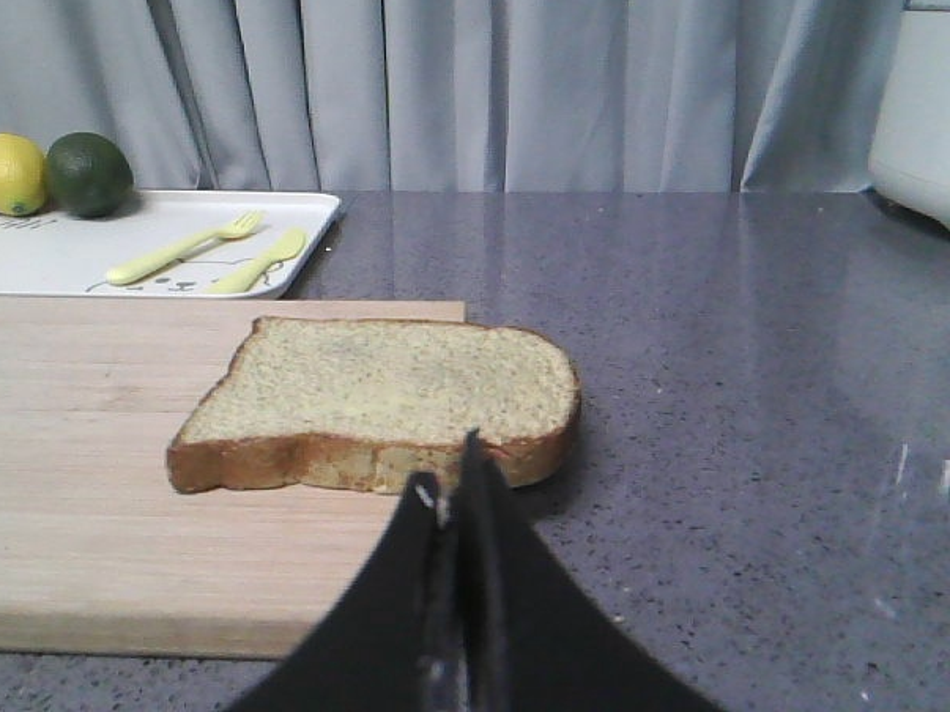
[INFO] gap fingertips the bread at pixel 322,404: 17.5 cm
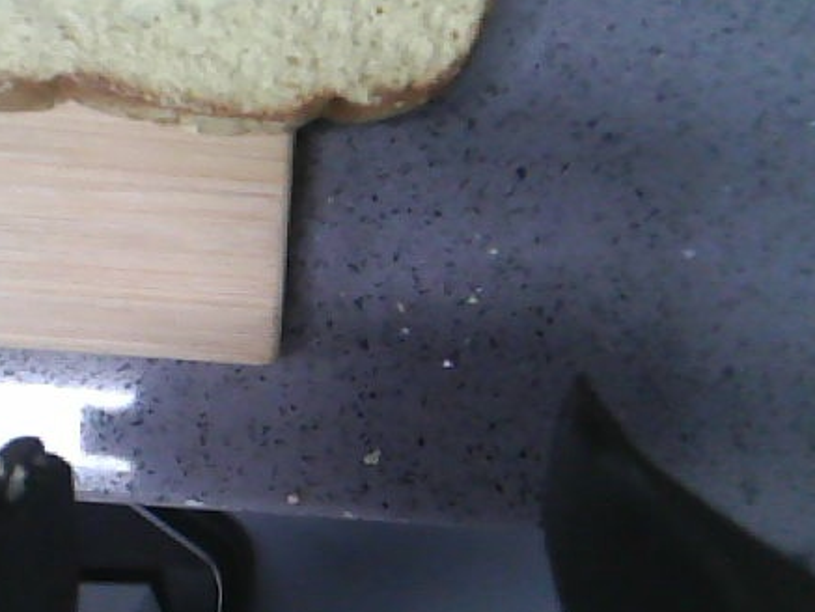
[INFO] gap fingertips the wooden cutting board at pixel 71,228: 12.2 cm
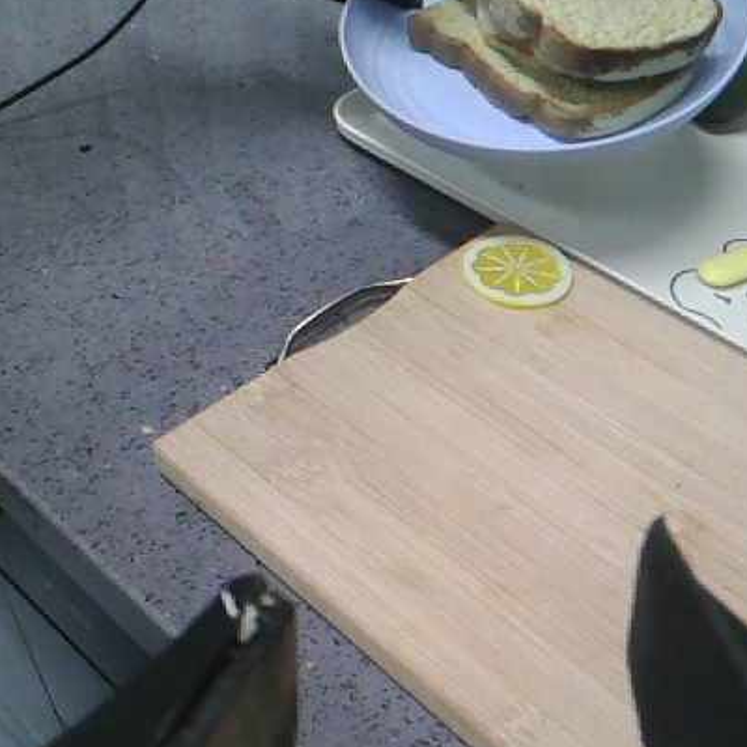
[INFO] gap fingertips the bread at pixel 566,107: 41.9 cm
